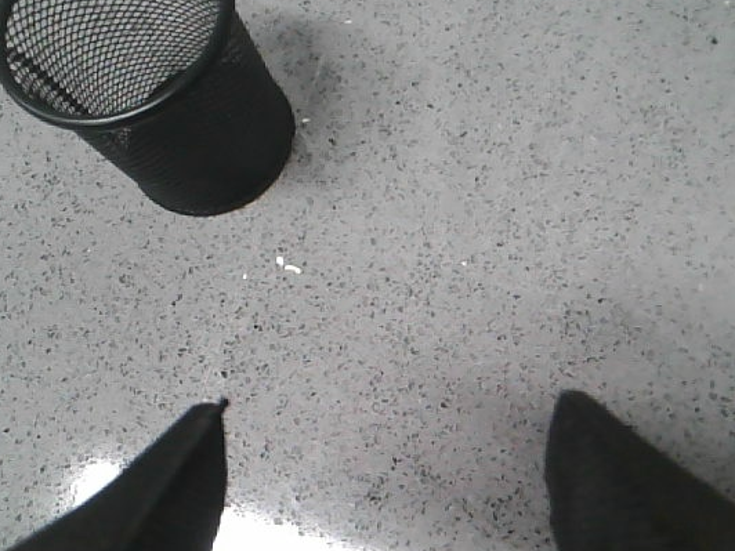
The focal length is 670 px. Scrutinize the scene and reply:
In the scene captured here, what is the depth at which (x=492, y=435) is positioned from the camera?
27.3cm

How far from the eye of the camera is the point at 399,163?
313 mm

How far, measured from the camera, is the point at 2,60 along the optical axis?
24.4 centimetres

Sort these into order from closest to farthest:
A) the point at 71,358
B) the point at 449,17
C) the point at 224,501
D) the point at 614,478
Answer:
the point at 614,478 → the point at 224,501 → the point at 71,358 → the point at 449,17

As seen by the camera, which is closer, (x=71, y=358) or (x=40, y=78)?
(x=40, y=78)

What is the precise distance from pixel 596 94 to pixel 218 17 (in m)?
0.173

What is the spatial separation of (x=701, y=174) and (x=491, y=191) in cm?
9.0

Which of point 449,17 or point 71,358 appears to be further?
point 449,17

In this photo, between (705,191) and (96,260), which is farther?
(96,260)

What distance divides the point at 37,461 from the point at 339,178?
0.588ft

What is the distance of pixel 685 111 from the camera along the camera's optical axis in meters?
0.299

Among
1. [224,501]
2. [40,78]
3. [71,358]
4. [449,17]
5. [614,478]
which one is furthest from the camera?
[449,17]

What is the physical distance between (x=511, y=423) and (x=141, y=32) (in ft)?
0.767

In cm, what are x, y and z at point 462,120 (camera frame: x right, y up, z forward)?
(4.4, 7.3, 31.5)

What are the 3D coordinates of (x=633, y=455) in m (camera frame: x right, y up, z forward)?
(0.035, -0.024, 0.089)

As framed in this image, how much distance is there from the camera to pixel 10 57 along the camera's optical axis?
0.252 meters

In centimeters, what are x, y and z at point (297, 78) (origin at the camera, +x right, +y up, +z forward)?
(-3.4, 9.8, 33.5)

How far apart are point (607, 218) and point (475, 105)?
81mm

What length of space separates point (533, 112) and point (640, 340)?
0.372 feet

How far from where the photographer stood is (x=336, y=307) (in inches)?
11.75

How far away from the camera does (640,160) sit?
29.5 centimetres

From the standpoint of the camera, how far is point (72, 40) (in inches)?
11.07

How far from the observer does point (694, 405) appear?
264mm
